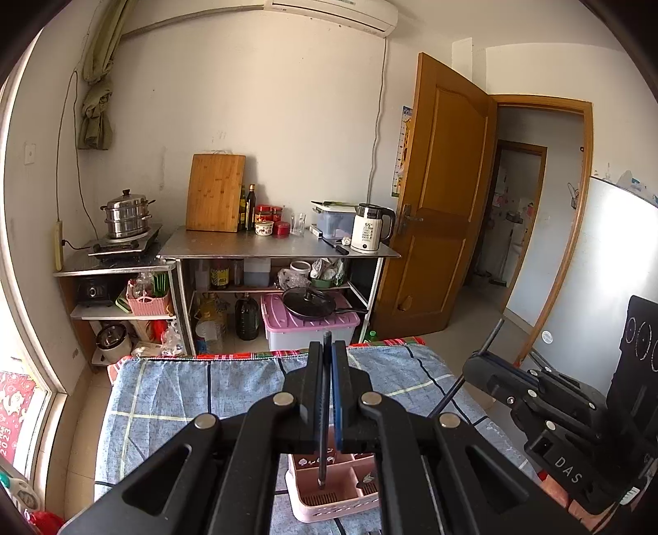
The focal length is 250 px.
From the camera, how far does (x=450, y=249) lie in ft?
5.22

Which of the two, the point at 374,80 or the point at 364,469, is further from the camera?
the point at 374,80

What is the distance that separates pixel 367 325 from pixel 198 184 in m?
1.27

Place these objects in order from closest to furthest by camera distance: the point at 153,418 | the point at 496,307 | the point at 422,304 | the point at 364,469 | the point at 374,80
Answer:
the point at 364,469 → the point at 153,418 → the point at 374,80 → the point at 422,304 → the point at 496,307

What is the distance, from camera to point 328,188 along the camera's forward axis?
1.49 metres

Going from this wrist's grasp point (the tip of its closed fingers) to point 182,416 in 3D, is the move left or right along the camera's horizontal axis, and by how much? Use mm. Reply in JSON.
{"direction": "left", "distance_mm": 255}

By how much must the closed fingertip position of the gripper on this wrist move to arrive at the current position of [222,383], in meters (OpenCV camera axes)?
(-0.203, 0.164, 0.316)

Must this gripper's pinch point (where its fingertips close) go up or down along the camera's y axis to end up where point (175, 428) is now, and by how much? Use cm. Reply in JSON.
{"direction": "down", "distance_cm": 21.6}

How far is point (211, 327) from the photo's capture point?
4.387ft

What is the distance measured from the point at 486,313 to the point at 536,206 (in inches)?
52.54

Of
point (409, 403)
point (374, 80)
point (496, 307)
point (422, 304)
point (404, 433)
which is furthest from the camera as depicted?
point (496, 307)

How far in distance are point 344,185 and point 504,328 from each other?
216.5cm

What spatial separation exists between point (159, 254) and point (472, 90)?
2.03 meters

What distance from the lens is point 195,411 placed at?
373 millimetres

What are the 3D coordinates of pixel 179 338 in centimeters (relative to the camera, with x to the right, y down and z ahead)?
(-78.4, 30.0, 118.4)

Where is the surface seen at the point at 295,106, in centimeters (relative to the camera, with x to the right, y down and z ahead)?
(-16.9, -101.8, 119.9)

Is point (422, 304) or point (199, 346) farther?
point (422, 304)

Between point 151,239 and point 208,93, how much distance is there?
0.86m

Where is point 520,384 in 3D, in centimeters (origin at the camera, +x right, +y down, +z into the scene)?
(11.1, 5.8, 10.3)

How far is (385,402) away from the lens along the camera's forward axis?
7.5cm

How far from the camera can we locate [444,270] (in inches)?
65.32

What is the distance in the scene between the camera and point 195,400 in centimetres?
39.4

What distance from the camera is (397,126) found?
143.3 cm

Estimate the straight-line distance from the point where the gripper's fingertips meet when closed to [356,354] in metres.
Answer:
0.48

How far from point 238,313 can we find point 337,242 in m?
0.76

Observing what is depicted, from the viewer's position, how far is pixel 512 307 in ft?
7.63

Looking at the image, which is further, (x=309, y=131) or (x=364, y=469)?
(x=309, y=131)
